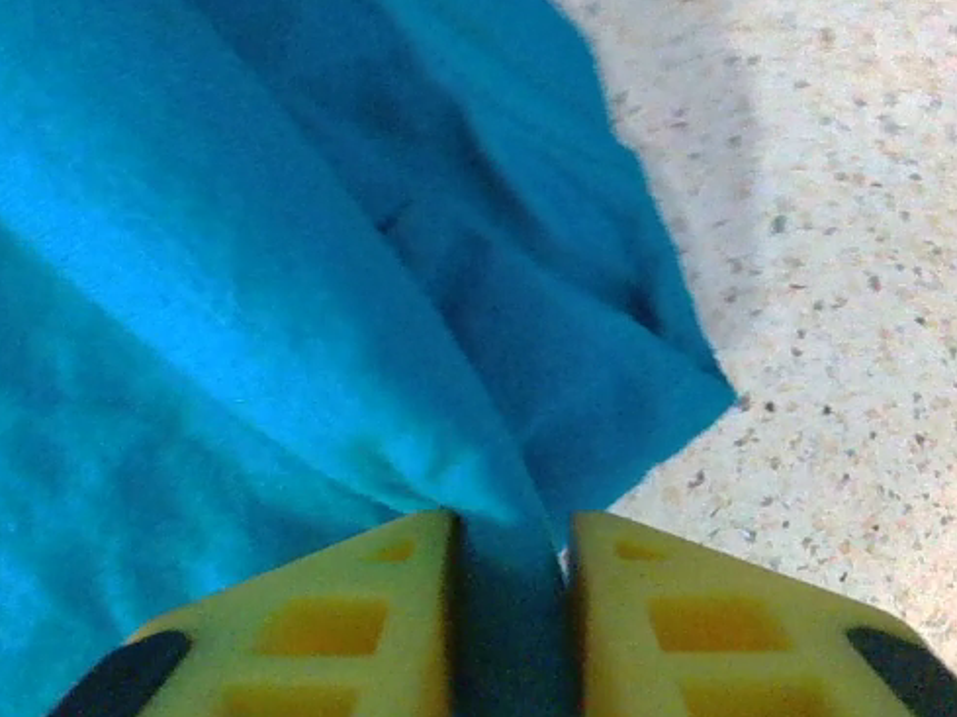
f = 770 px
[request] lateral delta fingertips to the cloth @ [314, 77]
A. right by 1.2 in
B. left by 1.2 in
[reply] B
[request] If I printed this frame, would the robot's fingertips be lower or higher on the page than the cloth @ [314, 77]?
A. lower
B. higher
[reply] A
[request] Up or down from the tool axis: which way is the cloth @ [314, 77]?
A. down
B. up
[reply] B
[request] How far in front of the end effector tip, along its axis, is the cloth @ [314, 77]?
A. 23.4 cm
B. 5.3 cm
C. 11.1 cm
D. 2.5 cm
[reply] B
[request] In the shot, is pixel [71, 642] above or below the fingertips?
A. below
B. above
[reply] A
